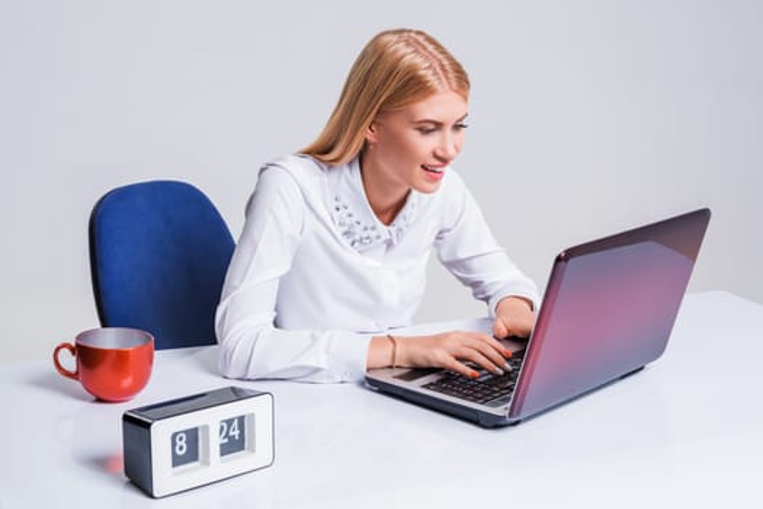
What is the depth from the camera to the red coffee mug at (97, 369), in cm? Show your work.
Edge pixels: (53, 363), (153, 363)
Actual size across the line of sight ≈ 13.6 cm
Apparent size = 153 − 53 = 100 px
Focal length ≈ 1030 px
Depth = focal length × actual size ÷ apparent size = 1030 × 13.6 ÷ 100 = 140.1 cm
